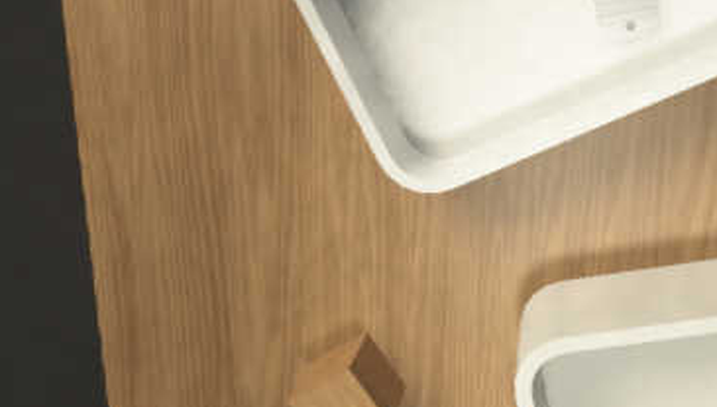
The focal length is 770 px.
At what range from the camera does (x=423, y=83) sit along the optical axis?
1.050ft

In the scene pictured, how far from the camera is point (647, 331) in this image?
276mm

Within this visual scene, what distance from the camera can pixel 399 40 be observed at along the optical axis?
31.7cm

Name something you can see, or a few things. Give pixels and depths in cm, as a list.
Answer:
- cube (348,396): 34.0 cm
- bin (696,402): 33.3 cm

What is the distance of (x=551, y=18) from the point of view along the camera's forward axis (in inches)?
11.74
